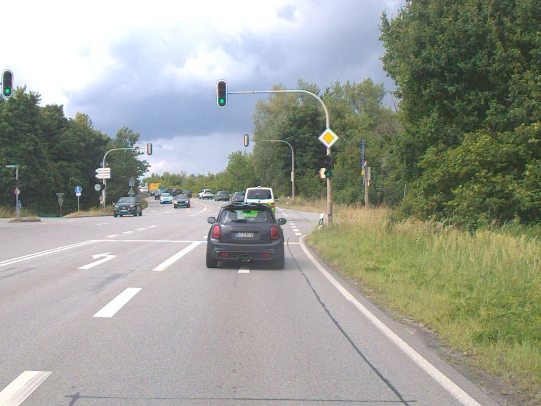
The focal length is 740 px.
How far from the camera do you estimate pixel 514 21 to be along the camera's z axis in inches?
987

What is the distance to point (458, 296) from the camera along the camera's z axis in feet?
37.2

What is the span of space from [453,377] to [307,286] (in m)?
6.71

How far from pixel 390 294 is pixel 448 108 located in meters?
16.1

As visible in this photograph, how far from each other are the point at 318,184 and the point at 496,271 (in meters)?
55.7

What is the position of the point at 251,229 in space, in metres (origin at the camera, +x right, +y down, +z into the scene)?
(-0.40, 0.52, 15.45)

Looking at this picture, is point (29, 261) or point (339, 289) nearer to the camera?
point (339, 289)

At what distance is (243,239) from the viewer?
50.7 ft

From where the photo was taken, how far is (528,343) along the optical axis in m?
7.57

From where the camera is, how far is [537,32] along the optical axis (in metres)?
23.8

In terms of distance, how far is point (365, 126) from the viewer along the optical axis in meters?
79.7

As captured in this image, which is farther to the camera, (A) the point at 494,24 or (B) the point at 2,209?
(B) the point at 2,209

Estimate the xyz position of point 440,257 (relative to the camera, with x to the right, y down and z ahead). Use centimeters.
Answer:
(336, 102, 1483)

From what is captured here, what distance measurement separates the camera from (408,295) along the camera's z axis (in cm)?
1133

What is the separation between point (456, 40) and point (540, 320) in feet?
60.8

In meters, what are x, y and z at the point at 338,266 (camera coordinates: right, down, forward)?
(1.54, 1.38, 16.92)

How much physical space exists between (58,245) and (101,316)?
1436 centimetres

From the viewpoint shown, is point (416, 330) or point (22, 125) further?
point (22, 125)

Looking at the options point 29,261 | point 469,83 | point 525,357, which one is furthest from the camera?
point 469,83

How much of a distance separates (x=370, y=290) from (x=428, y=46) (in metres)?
14.7

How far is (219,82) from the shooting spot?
95.9 feet

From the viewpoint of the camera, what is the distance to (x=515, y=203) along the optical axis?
953 inches

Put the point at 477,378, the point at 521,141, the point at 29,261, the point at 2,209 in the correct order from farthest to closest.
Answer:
the point at 2,209 → the point at 521,141 → the point at 29,261 → the point at 477,378
